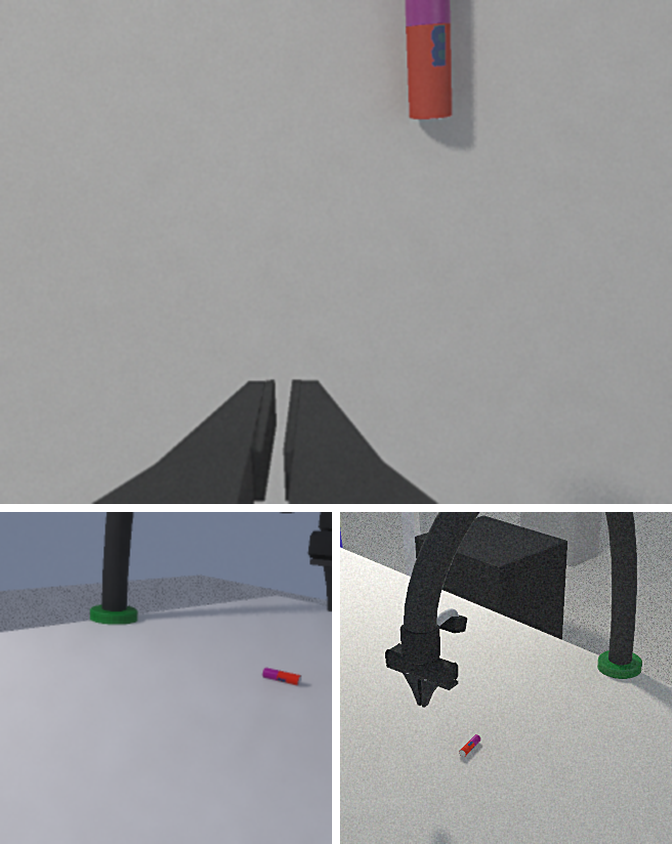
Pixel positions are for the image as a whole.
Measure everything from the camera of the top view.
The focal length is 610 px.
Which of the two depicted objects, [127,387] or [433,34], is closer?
[433,34]

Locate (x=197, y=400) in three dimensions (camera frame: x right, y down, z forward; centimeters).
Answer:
(-5.6, 6.0, 24.8)

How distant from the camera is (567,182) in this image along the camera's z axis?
0.716 ft

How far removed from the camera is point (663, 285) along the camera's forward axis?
23.0 cm

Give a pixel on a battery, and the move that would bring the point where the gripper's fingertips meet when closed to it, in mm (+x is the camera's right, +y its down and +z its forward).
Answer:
[428,58], offset (39, -90, 73)

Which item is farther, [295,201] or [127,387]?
[127,387]

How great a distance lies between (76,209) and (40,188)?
15mm

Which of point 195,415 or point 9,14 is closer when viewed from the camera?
point 9,14

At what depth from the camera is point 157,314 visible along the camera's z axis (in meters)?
0.237

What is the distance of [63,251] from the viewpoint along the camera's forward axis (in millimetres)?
229

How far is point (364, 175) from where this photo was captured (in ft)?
0.717

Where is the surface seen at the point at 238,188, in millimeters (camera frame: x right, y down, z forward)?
(-35, -23, 221)

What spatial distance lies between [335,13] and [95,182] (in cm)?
10.3

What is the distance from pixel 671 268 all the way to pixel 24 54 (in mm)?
243

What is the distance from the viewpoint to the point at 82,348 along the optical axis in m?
0.242

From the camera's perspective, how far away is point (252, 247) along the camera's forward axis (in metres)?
0.228

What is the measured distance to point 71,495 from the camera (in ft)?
0.865

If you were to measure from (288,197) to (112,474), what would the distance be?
144 millimetres
